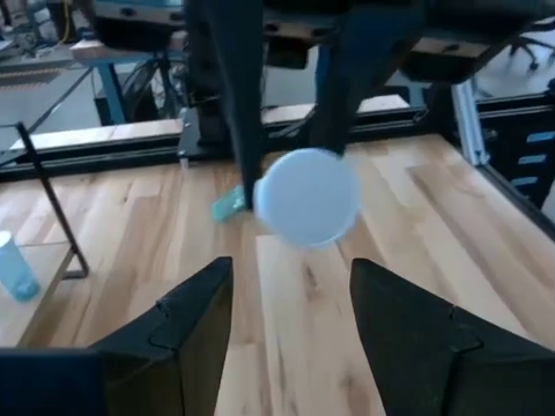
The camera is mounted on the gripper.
Is it the case that the point at (413, 19) lies farther from the camera than the point at (16, 176)? Return a boolean. False
Measure how much further back the point at (546, 102) is relative to the point at (332, 251). Use mm. 221 mm.
closer to camera: the point at (399, 350) or the point at (356, 246)? The point at (399, 350).
What's the distance to the point at (113, 244) from the camera position? Use mm. 446 mm.
